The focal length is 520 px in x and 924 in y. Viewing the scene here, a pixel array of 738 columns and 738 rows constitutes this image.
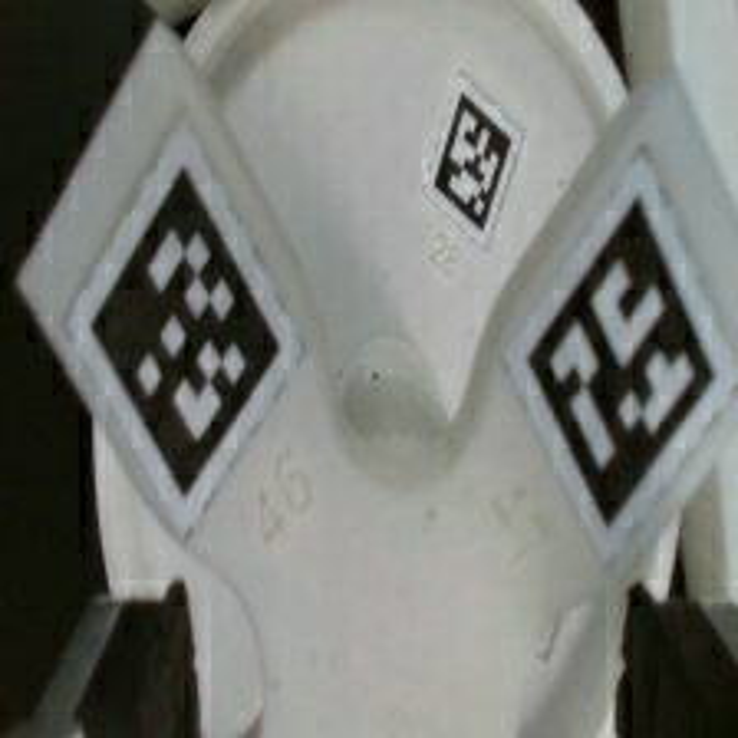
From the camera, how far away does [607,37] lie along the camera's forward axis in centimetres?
18.3

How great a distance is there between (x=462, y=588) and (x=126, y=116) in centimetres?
6.3

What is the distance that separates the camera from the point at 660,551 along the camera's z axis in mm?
183

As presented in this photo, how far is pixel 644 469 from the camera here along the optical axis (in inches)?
3.12

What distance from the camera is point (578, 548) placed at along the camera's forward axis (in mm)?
81

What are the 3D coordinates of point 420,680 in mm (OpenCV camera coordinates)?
(7, 28, 83)

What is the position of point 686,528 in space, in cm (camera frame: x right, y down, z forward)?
(11.3, 3.4, 18.9)

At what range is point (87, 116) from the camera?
0.614 feet

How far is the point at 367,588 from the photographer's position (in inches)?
3.21

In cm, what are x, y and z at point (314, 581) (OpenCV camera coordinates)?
(-0.9, 1.9, 8.1)

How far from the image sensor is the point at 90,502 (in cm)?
20.0

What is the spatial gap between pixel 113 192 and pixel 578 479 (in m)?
0.07

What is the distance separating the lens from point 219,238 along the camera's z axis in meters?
0.08

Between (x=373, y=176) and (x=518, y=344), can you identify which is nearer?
(x=518, y=344)

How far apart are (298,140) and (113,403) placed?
0.12 m

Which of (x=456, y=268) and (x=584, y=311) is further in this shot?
(x=456, y=268)

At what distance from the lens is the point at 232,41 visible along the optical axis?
0.18 m

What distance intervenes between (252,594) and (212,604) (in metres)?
0.12
